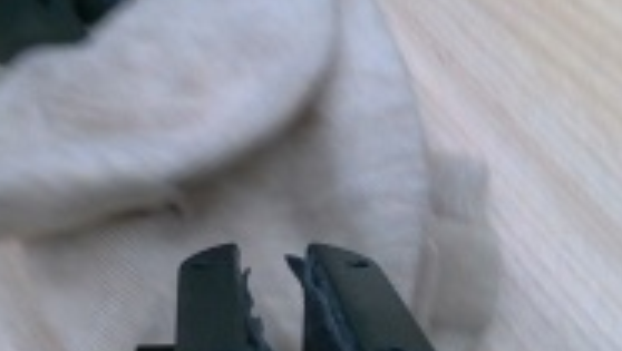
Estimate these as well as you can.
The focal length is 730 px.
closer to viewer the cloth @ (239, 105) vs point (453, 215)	the cloth @ (239, 105)
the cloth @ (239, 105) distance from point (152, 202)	0.019 meters
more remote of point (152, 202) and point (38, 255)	point (38, 255)
